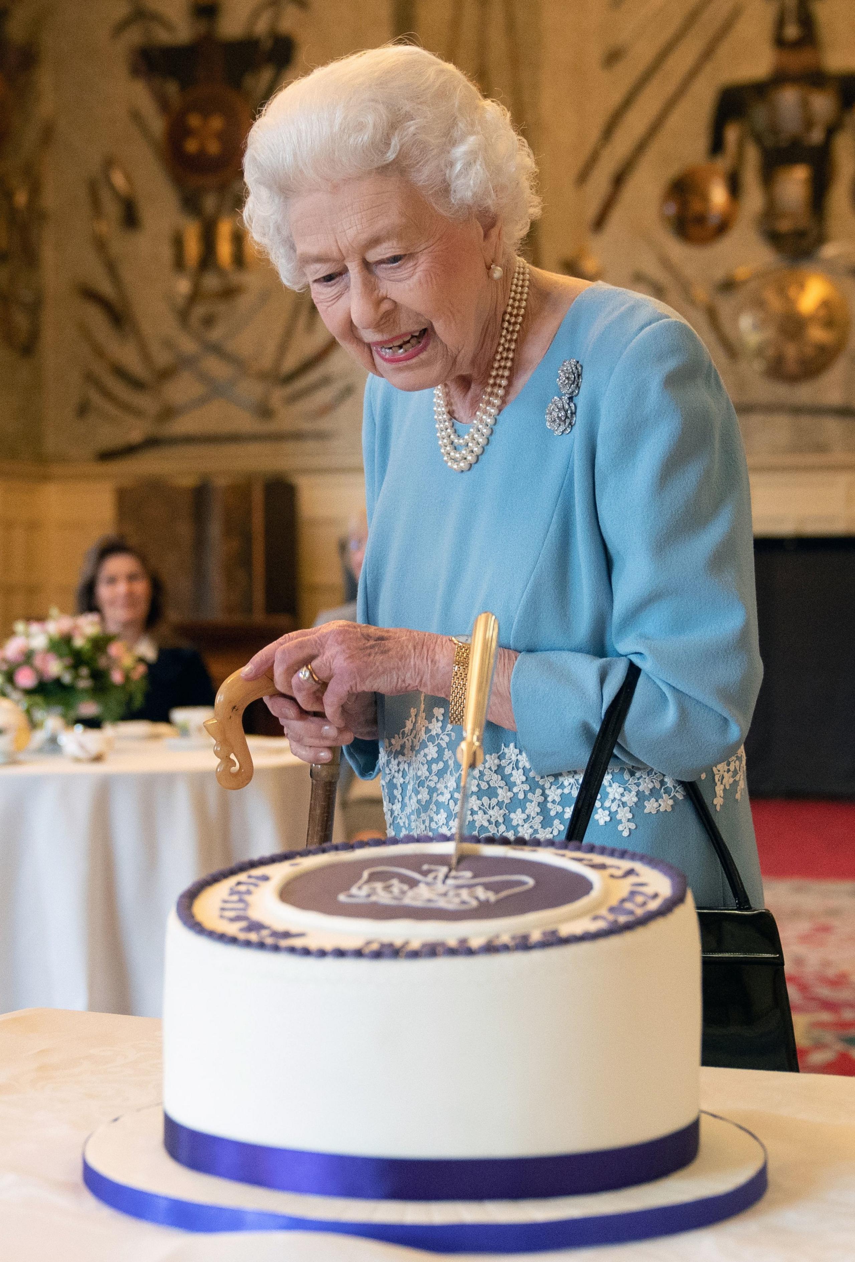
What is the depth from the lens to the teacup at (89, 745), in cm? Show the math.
Opposite edges: (58, 736), (112, 747)
Physical span across the view ≈ 15.5 cm
Span in the image = √((112 − 58)² + (747 − 736)²) = 55 px
Focal length ≈ 1370 px
Depth = focal length × physical span / span in the image = 1370 × 15.5 / 55 = 386.1 cm
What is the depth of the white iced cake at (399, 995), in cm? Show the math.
Opposite edges: (163, 1015), (700, 1015)
Physical span across the view ≈ 28.6 cm
Span in the image = 700 − 163 = 537 px
Depth = focal length × physical span / span in the image = 1370 × 28.6 / 537 = 73.0 cm
